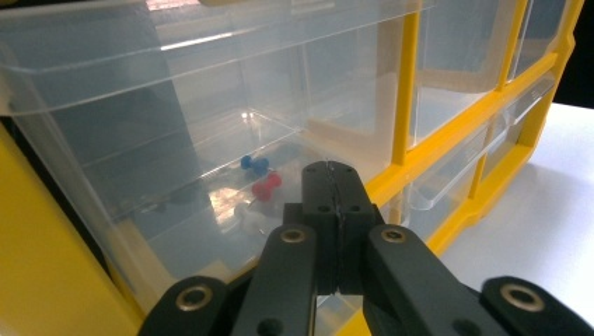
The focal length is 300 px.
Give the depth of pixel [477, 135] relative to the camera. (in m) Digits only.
0.186

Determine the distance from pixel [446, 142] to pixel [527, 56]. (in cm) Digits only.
13.5

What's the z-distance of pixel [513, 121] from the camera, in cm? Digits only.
21.5

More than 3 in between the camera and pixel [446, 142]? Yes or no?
yes

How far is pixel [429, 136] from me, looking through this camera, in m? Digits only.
0.160

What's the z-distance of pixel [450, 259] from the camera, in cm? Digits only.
23.3

